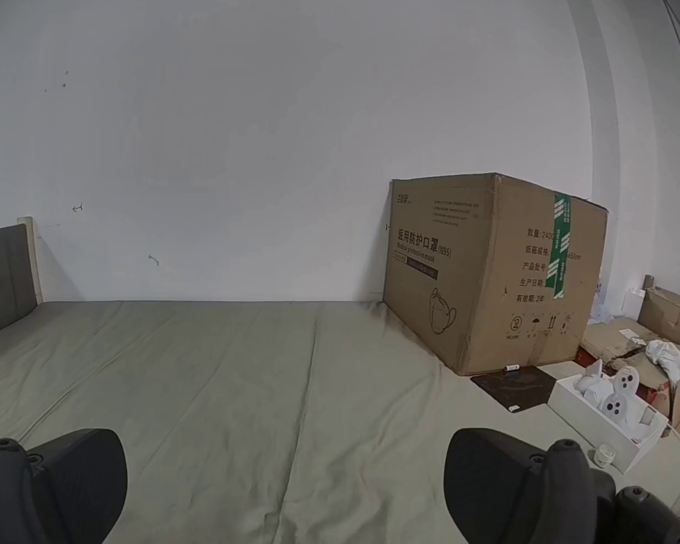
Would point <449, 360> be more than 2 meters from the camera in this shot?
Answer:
no
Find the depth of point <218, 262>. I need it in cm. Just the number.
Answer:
110.0
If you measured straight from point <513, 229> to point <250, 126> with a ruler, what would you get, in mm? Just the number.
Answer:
906
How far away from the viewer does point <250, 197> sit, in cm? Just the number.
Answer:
107.9
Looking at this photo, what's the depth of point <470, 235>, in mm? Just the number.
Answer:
736
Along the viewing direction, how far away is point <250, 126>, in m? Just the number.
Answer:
1.019
